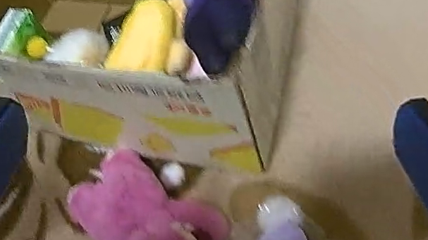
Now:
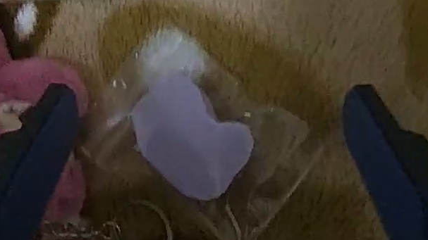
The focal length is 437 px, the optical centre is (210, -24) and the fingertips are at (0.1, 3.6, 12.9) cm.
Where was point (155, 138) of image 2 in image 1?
out of view
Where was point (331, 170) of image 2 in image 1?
out of view
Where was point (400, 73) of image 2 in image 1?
[408, 234]
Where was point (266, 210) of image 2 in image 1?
out of view
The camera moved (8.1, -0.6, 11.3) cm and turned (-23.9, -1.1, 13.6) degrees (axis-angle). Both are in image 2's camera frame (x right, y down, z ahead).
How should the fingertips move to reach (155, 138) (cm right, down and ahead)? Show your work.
In image 1: out of view, so can't triangulate
Depth by eye ~ 13.2 cm
Right of the camera ~ -1.8 cm
Down from the camera ~ 5.2 cm
Offset = (right, down, depth) - fingertips = (-1.8, 5.2, 13.2) - (0.1, 3.6, 12.9) = (-1.9, 1.6, 0.3) cm
Between the fingers? maybe
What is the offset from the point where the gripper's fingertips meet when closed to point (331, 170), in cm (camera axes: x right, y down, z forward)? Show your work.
In image 1: out of view, so can't triangulate
Depth by eye ~ 11.9 cm
Right of the camera ~ 3.6 cm
Down from the camera ~ 5.9 cm
Offset = (right, down, depth) - fingertips = (3.6, 5.9, 11.9) - (0.1, 3.6, 12.9) = (3.5, 2.3, -1.0) cm
Between the fingers? no
